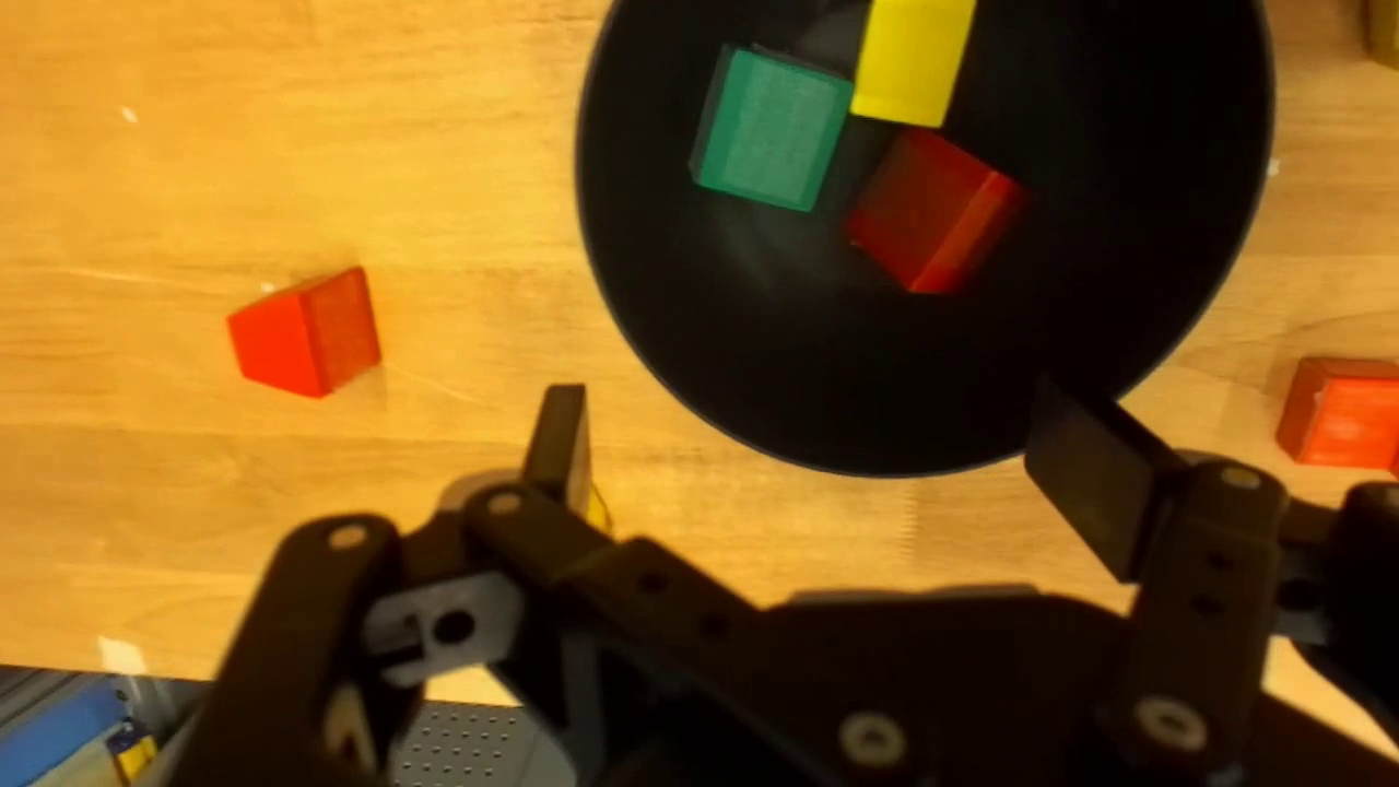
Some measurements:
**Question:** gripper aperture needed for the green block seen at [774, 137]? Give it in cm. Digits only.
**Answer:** 4.1

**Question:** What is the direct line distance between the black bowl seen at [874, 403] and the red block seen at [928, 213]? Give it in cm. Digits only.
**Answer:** 6.1

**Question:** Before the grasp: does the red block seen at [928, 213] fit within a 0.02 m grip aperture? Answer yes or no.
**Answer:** No

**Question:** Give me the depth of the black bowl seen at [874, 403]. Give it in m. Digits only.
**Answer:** 0.253

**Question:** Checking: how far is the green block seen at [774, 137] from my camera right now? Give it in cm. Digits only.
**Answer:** 24.1

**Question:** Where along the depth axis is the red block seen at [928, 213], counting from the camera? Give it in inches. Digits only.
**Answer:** 9.7

